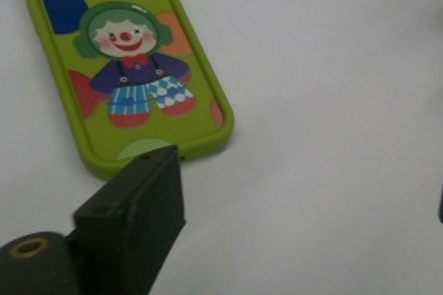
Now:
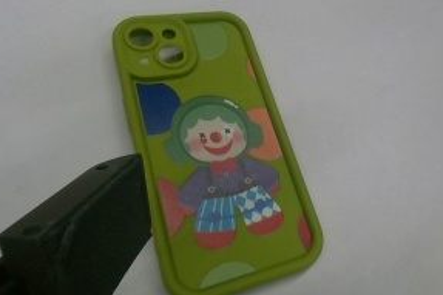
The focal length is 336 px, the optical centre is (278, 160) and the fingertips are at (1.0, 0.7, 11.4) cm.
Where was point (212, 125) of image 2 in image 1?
[121, 26]
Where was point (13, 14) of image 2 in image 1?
out of view
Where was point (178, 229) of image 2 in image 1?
[91, 112]
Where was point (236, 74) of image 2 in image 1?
out of view
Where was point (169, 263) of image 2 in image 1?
[84, 140]
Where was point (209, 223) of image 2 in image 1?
[123, 107]
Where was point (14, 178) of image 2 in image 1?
out of view
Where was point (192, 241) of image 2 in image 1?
[106, 122]
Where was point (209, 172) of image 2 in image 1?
[120, 65]
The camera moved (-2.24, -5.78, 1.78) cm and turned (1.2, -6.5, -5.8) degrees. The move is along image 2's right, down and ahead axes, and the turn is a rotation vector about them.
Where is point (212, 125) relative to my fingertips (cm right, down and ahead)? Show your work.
In image 1: (121, 26)
Lens distortion: small
With the camera's turn undone = (121, 26) rotated by (-1.2, 6.5, 5.8) degrees = (179, 27)
Parallax in y = 27 − 125 = -98 px
Pixels from centre = 27 − 160 = -133 px
Depth = (focal length × move down − pixels from centre × move ahead) ÷ parallax = (336 × (-5.78) − (-133) × 1.78) ÷ (-98) = (-1942.08 − (-236.74)) ÷ (-98) = -1705.34 ÷ (-98) = 17.4 cm
Right of the camera = (x − centre x) × depth ÷ focal length = (212 − 278) × 17.4 ÷ 336 = -3.4 cm
Down from the camera = (y − centre y) × depth ÷ focal length = (125 − 160) × 17.4 ÷ 336 = -1.8 cm
Offset = (right, down, depth) − fingertips = (-3.4, -1.8, 17.4) − (1.0, 0.7, 11.4) = (-4.4, -2.5, 6.0) cm
Is that point where the fingertips would close? no
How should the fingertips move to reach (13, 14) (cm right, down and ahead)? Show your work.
In image 1: out of view, so can't triangulate
Estimated depth ≈ 17.9 cm
Right of the camera ≈ -14.3 cm
Down from the camera ≈ -7.9 cm
Offset = (right, down, depth) − fingertips = (-14.3, -7.9, 17.9) − (1.0, 0.7, 11.4) = (-15.3, -8.6, 6.5) cm
Is that point where the fingertips would close? no
